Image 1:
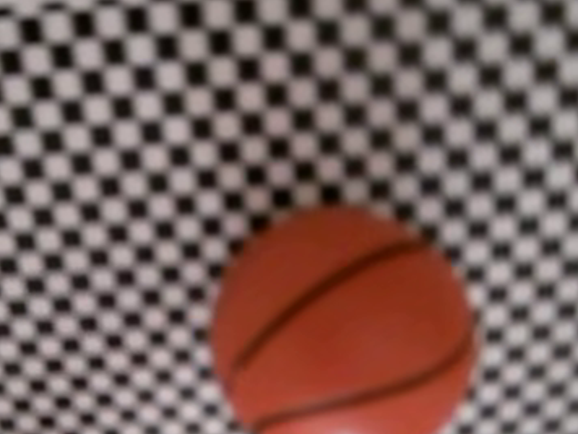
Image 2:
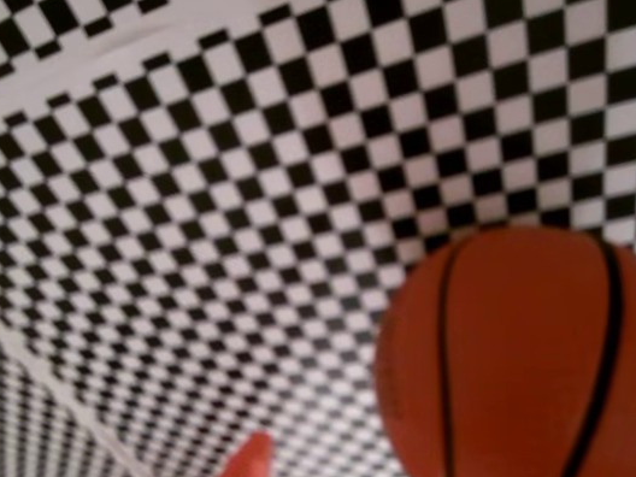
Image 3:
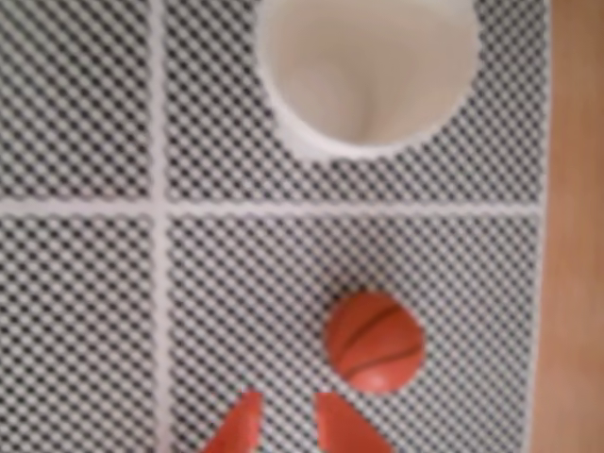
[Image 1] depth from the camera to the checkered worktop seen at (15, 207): 145 millimeters
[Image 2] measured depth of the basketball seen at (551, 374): 59 millimeters
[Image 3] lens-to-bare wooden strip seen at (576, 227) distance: 261 millimeters
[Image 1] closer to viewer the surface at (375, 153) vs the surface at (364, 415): the surface at (364, 415)
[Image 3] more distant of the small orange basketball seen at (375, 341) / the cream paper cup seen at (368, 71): the small orange basketball
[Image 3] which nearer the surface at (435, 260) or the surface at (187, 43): the surface at (187, 43)
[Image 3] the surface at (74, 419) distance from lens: 214 millimeters
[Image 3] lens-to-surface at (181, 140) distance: 209 millimeters
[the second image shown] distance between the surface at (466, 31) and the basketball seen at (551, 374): 58 millimeters
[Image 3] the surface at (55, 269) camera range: 206 millimeters
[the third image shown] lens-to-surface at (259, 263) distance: 224 millimeters
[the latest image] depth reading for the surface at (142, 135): 206 millimeters
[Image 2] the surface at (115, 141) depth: 93 millimeters
